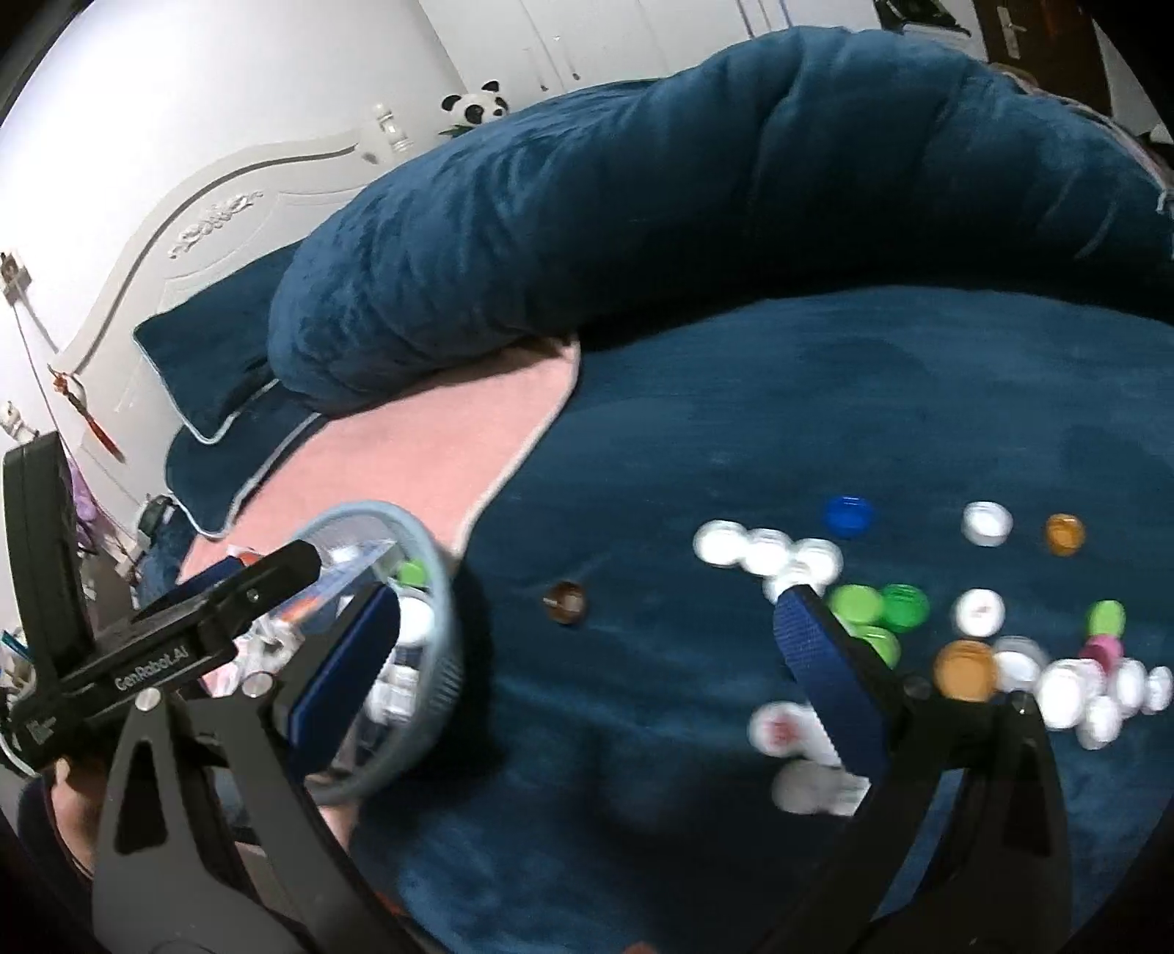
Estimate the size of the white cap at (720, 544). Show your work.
Physical size ≈ 3.0 cm
Edges: (720, 520), (720, 566)
Size in the image = 566 - 520 = 46 px
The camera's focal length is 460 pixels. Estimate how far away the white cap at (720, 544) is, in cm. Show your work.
Depth = focal length × physical size / size in the image = 460 × 3.0 / 46 = 30.0 cm
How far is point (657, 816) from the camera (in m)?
0.20
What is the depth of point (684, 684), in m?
0.24
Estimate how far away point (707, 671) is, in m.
0.24
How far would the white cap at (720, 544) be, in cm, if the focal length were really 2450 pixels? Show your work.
Depth = focal length × physical size / size in the image = 2450 × 3.0 / 46 = 159.8 cm
